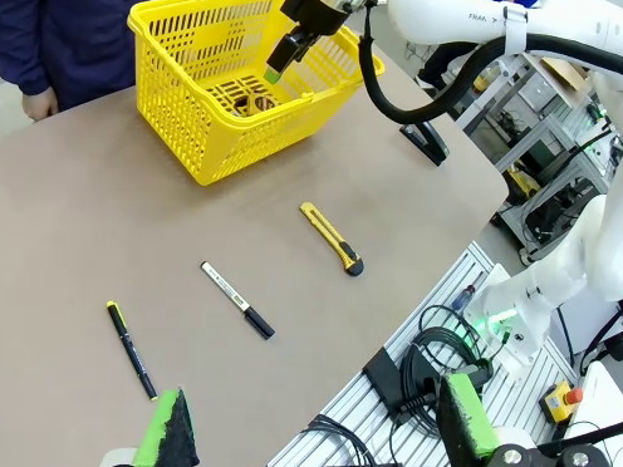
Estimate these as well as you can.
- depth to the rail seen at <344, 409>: 30.0 inches.
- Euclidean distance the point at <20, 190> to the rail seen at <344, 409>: 25.0 inches.
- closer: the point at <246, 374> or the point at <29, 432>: The point at <29, 432>.
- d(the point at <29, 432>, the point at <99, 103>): 20.3 inches.
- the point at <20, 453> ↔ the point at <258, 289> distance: 15.1 inches.
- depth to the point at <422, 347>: 35.1 inches.
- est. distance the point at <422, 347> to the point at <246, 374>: 17.9 inches.
